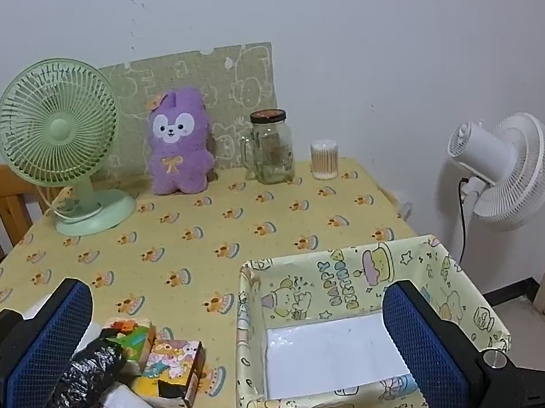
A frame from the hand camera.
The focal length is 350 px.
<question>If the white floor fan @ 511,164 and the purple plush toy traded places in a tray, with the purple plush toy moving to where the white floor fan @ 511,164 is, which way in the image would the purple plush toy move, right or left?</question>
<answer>right</answer>
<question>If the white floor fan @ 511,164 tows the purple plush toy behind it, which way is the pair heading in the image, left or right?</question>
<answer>right</answer>
